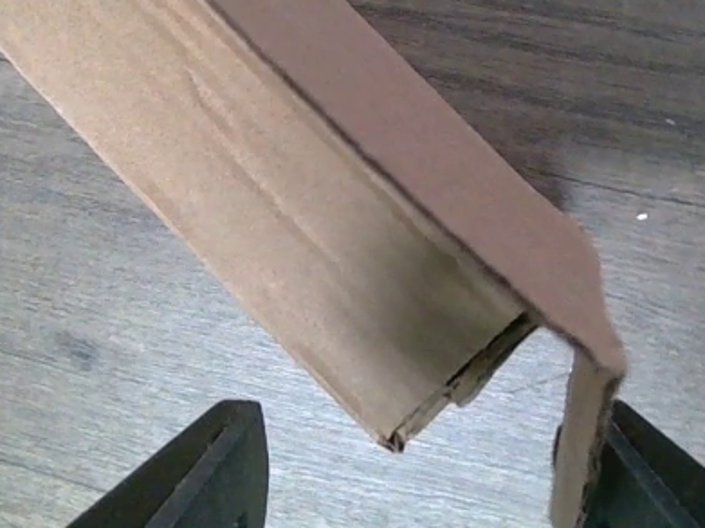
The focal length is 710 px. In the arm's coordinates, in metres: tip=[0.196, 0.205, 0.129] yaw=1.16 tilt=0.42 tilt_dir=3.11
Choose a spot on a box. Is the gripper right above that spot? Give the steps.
Box: at (199, 81)
Spot straight below the gripper: (485, 282)
Offset right in the picture ≈ -0.039 m
Offset up in the picture ≈ 0.051 m
Picture right, in the arm's axes = (cos(yaw), sin(yaw)) = (cos(1.16), sin(1.16)) = (0.399, 0.917)
Picture up, in the arm's axes = (-sin(yaw), cos(yaw)) = (-0.917, 0.399)
Move = offset right · picture right + offset up · picture up = -0.039 · (0.399, 0.917) + 0.051 · (-0.917, 0.399) = (-0.062, -0.015) m
Target = tip + move = (0.196, 0.205) + (-0.062, -0.015) = (0.134, 0.190) m
Distance to move = √((-0.062)² + (-0.015)²) = 0.064 m
Lined up (within 0.02 m)? 0.064 ≥ 0.02, so no
